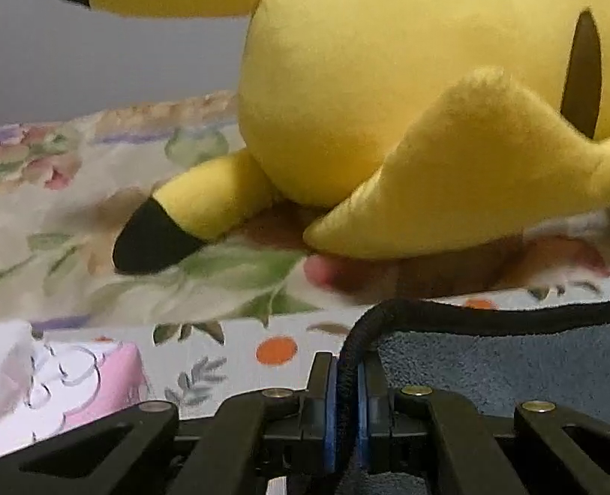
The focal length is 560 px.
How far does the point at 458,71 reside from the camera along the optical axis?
298 mm

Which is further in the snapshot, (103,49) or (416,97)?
(103,49)

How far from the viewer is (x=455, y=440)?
0.082 metres

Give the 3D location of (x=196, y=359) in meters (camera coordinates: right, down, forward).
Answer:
(-0.056, 0.057, 0.279)

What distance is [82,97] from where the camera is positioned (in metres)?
1.421

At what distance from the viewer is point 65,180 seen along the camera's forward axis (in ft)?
1.767

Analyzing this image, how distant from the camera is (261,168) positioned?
1.268 feet

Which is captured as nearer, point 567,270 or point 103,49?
point 567,270

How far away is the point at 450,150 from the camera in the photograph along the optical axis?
0.831 feet

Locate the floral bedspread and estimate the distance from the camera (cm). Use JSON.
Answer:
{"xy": [9, 227], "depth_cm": 46.0}

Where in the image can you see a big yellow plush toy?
(459, 77)

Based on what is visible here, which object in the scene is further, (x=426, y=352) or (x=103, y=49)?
(x=103, y=49)

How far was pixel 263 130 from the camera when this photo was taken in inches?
13.63

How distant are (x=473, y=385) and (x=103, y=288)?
286 millimetres

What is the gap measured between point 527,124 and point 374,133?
3.63 inches

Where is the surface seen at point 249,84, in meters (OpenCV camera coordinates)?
(-0.036, -0.104, 0.346)

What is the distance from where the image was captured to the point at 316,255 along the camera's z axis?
36.6cm

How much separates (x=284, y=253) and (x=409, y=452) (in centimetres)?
28.2

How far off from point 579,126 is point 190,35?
1213mm
